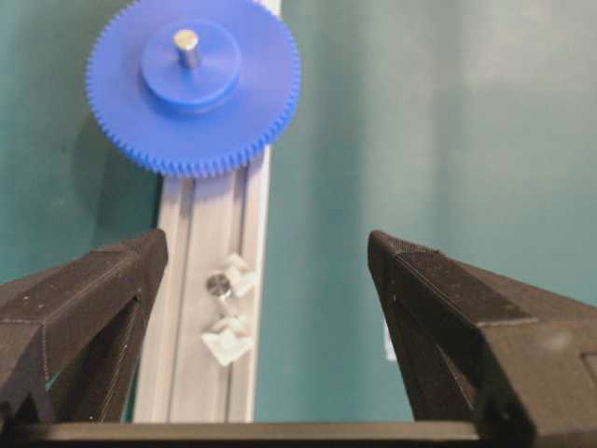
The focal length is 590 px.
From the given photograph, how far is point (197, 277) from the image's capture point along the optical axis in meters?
0.333

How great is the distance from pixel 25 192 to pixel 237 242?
0.142m

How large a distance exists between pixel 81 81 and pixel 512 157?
292 millimetres

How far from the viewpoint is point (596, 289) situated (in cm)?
35.2

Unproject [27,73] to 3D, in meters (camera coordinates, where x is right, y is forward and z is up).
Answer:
(-0.178, 0.403, 0.100)

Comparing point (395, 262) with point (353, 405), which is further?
point (353, 405)

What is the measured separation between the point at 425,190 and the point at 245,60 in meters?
0.139

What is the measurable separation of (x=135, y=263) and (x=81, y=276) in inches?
0.68

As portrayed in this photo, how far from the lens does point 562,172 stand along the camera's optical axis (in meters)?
0.382

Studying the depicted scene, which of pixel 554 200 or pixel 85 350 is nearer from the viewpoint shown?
pixel 85 350

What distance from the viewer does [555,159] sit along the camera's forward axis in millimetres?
386

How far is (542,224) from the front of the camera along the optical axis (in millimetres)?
368

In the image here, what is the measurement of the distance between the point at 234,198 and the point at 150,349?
99 millimetres

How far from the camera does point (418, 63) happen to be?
41.5cm

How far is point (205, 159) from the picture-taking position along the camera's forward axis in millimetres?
329

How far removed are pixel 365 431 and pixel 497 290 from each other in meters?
0.044

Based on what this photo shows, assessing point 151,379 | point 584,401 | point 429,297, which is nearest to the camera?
point 584,401

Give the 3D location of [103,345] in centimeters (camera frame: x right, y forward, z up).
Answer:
(-4.2, 13.4, -2.8)

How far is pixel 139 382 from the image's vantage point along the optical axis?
312mm

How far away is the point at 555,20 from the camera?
43.1 cm

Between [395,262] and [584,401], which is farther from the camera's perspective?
[395,262]

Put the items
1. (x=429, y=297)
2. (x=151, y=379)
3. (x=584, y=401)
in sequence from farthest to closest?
1. (x=151, y=379)
2. (x=429, y=297)
3. (x=584, y=401)

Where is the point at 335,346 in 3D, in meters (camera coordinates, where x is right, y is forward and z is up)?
(0.028, 0.346, -0.074)
